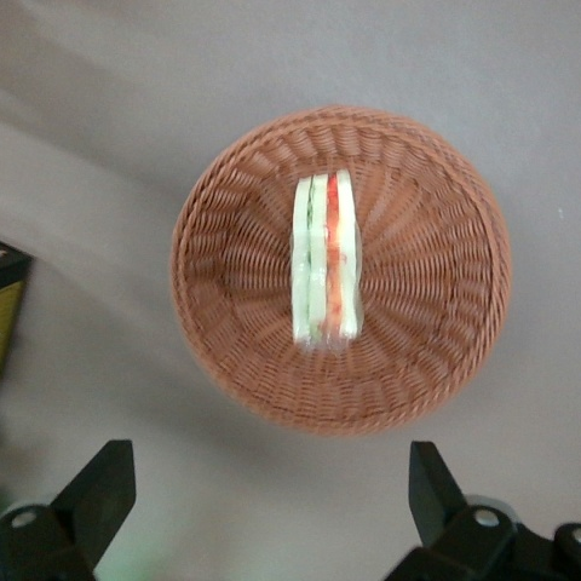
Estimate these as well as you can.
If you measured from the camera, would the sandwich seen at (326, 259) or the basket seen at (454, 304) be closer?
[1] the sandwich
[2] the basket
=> [1] the sandwich
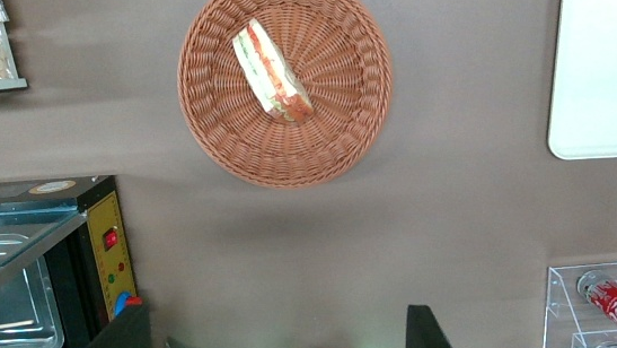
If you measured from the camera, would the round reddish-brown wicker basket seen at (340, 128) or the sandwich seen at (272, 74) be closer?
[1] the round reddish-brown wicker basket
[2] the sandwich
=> [2] the sandwich
